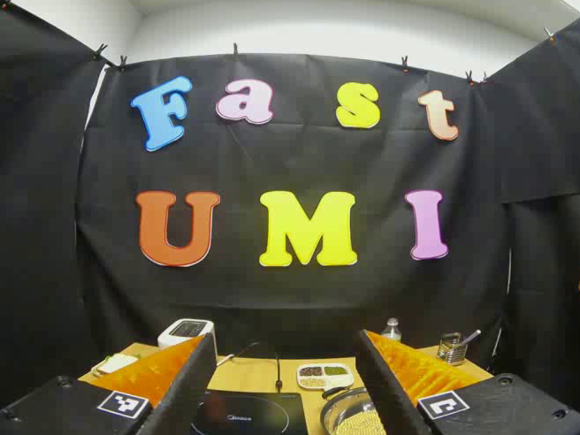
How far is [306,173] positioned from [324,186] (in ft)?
0.27

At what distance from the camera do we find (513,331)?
78.9 cm

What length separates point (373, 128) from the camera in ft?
3.46

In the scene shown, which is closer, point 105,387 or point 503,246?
point 105,387

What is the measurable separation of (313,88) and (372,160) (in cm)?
42.1

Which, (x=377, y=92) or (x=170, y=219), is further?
(x=377, y=92)

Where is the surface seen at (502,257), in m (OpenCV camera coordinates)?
(0.921, 0.201, 0.964)

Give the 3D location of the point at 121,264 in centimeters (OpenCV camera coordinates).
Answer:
(-59.1, 19.0, 85.7)

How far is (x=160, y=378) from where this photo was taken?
3.54 inches

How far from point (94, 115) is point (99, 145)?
17.1 centimetres

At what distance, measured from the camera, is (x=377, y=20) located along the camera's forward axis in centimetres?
126.1

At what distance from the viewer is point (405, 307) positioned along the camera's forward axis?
93.7 centimetres

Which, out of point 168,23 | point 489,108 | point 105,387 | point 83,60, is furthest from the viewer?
point 168,23

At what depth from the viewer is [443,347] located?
0.68 m

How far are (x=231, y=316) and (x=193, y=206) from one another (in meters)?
0.45

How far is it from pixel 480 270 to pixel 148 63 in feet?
5.83

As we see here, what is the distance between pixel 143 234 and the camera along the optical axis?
901 millimetres

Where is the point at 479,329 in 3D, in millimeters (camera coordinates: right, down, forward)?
(803, 543, 917)

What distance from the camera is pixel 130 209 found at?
90.1 centimetres

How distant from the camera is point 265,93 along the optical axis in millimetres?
1041

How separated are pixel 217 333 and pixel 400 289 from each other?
67.4 cm

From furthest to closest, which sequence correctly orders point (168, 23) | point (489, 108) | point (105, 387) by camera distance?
point (168, 23)
point (489, 108)
point (105, 387)
